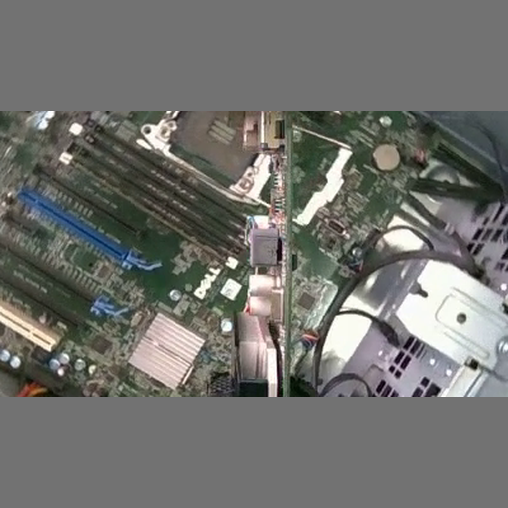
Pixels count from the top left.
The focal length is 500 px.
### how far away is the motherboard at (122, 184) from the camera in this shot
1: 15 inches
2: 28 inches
1

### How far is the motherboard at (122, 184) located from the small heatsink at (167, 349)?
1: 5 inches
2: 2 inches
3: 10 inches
1

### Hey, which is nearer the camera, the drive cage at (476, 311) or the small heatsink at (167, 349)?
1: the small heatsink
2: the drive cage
2

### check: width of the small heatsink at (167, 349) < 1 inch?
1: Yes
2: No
2

